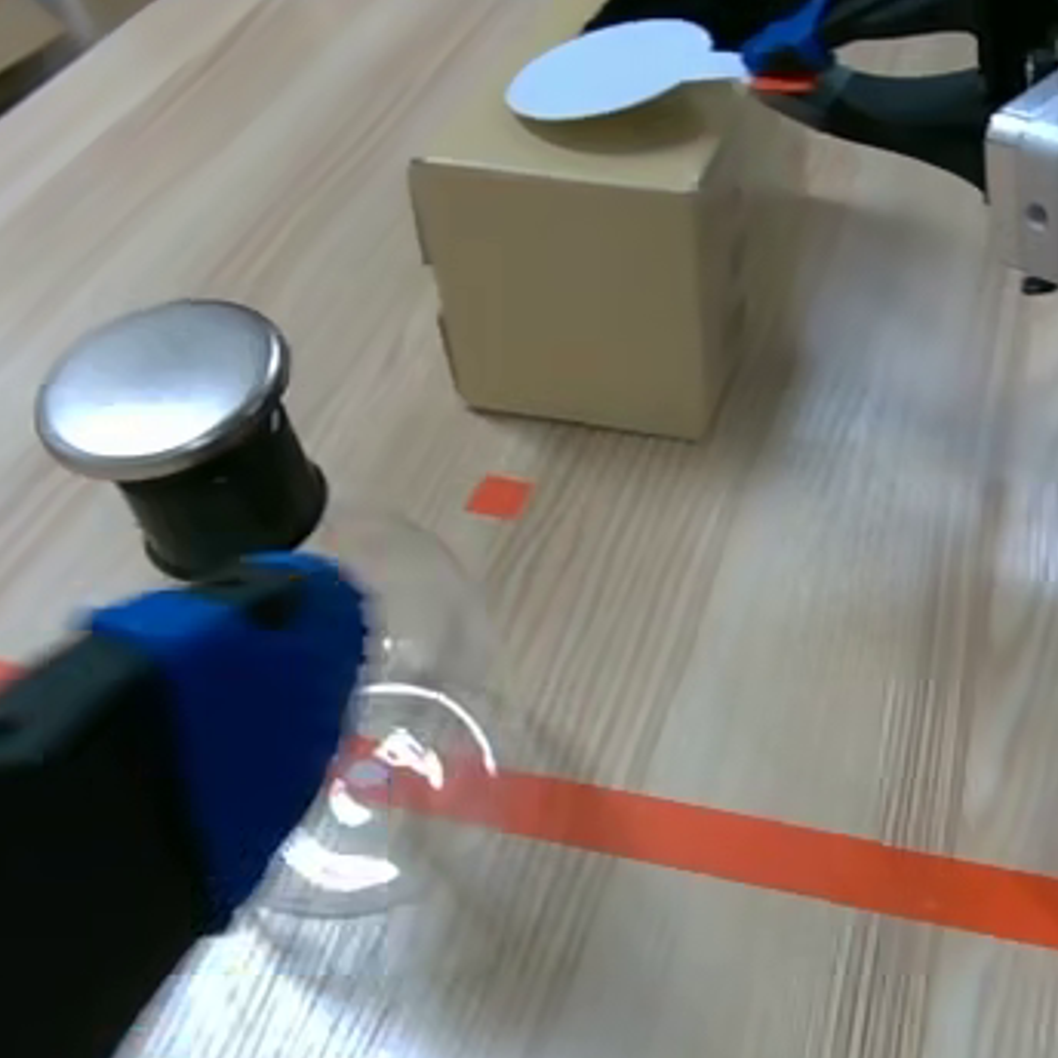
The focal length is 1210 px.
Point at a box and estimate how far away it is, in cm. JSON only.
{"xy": [604, 253], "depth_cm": 38.9}
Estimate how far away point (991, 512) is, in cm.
41.1
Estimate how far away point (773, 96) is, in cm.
37.4
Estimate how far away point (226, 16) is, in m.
0.731
